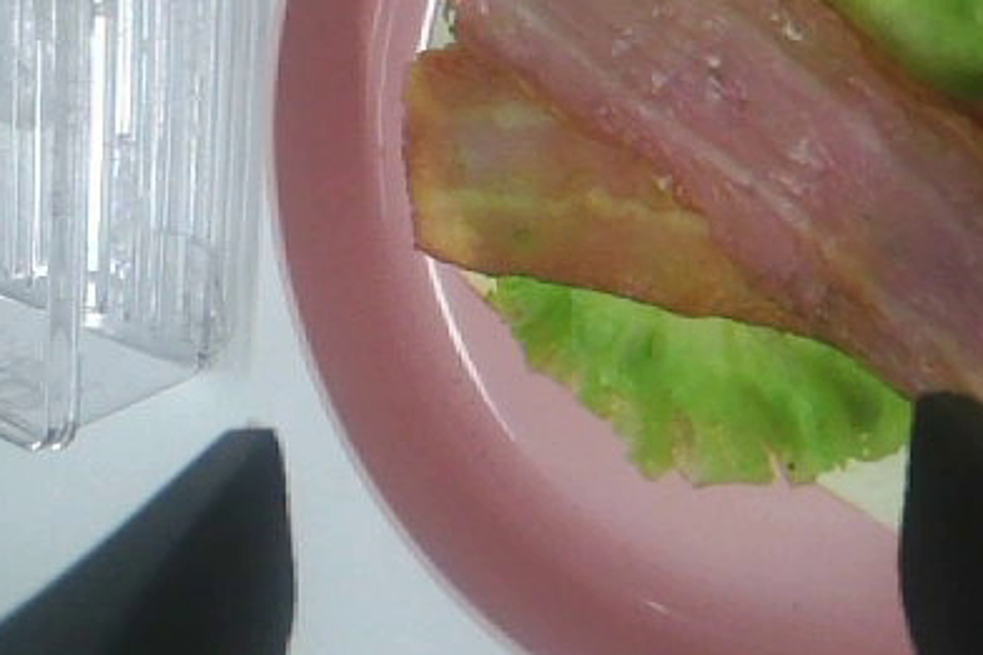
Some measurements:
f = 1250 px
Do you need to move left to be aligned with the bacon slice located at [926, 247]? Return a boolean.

false

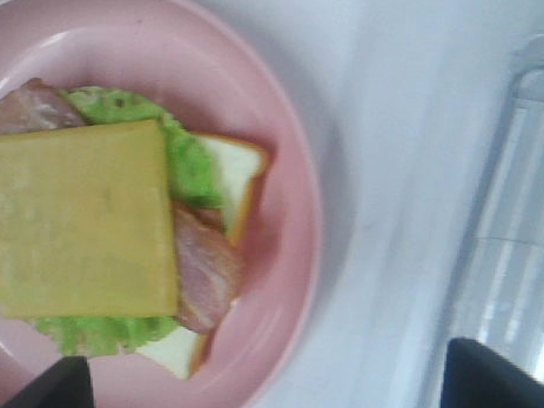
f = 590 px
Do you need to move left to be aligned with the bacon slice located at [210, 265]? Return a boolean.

true

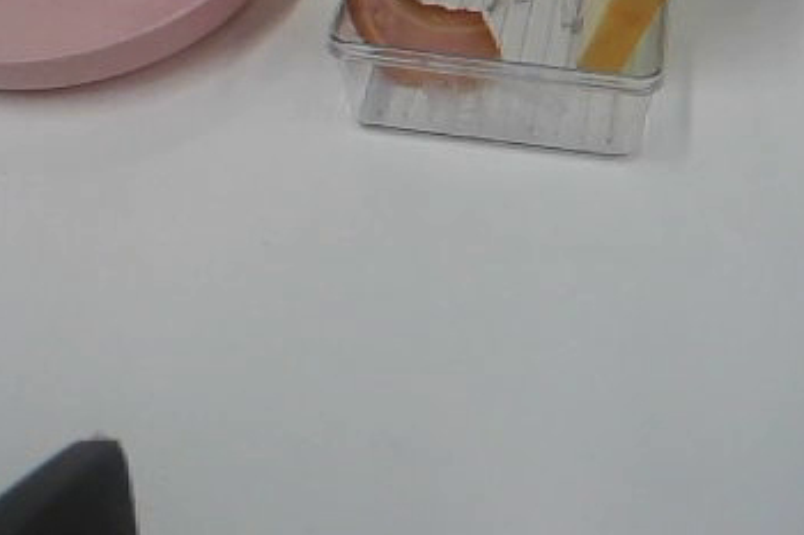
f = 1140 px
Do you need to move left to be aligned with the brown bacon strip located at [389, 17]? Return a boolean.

true

